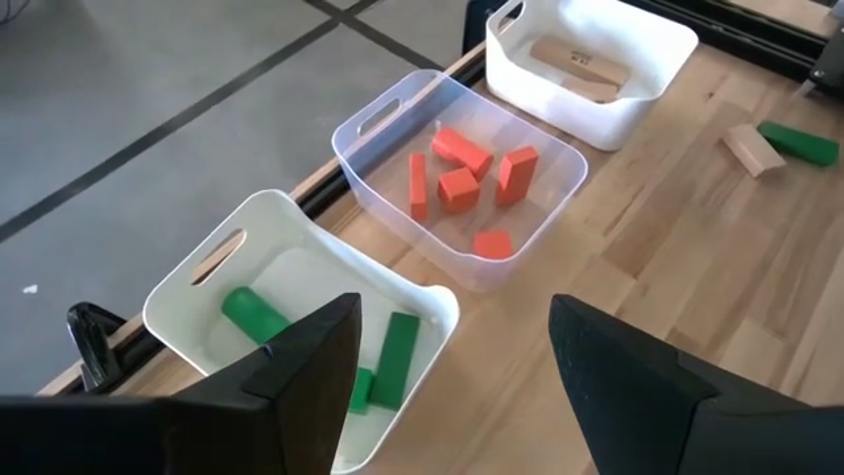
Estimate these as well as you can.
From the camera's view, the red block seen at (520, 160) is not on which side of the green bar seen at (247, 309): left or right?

left

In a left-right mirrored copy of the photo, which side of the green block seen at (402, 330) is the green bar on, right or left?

right

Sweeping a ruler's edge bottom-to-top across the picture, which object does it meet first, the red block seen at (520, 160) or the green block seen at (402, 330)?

the green block

